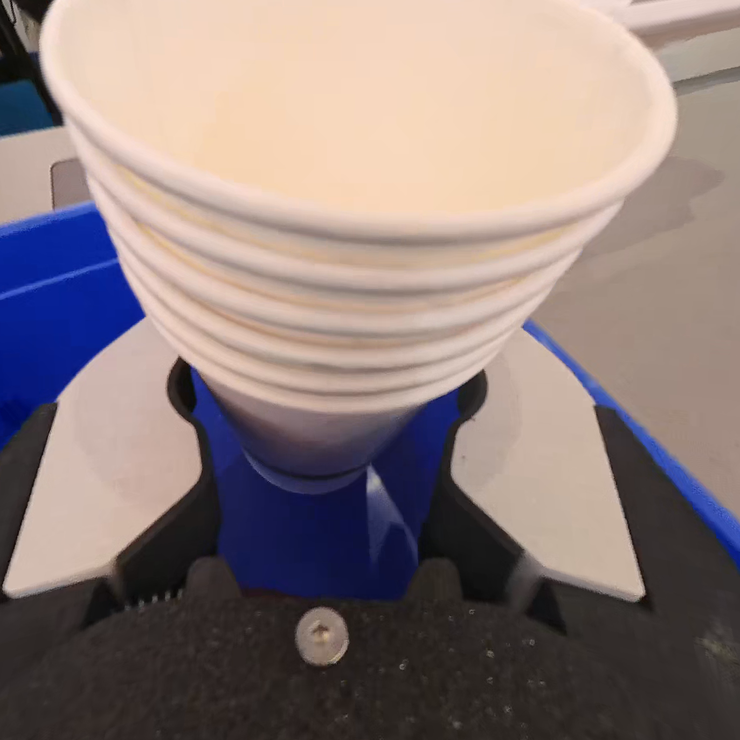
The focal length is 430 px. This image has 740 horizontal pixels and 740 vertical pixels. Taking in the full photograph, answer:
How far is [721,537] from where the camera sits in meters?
0.110

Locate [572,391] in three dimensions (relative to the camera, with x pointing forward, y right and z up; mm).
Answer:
(96, 41, -4)

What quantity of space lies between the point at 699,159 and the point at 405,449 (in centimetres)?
38.7

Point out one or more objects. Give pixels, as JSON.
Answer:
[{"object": "nested cups", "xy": [348, 208]}]

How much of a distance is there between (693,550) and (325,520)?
152 mm

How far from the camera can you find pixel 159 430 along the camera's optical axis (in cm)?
7.8

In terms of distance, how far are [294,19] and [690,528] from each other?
11.6 cm

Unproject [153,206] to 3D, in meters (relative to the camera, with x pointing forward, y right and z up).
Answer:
(0.043, -0.024, 0.018)

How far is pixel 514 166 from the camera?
0.085 m

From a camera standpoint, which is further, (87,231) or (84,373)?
(87,231)

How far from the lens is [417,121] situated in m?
0.096

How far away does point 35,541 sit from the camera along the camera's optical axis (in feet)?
0.197

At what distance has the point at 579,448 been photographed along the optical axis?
0.083m

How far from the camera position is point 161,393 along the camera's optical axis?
3.38 inches

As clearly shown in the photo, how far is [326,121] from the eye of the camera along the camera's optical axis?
0.097 m

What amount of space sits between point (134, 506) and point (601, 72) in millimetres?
101
